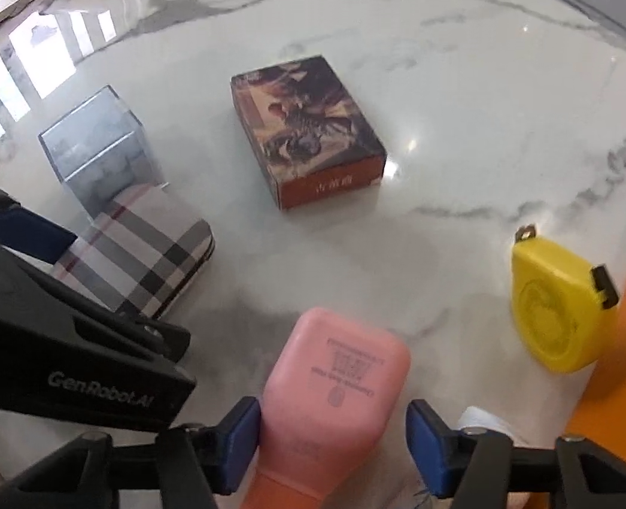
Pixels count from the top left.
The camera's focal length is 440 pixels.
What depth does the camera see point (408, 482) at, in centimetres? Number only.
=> 16.1
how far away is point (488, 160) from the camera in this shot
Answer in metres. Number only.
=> 0.242
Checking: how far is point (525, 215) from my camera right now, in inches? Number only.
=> 8.8
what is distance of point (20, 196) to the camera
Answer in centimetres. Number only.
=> 23.3
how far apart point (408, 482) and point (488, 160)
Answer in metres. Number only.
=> 0.179
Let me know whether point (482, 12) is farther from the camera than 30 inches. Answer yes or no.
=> No.
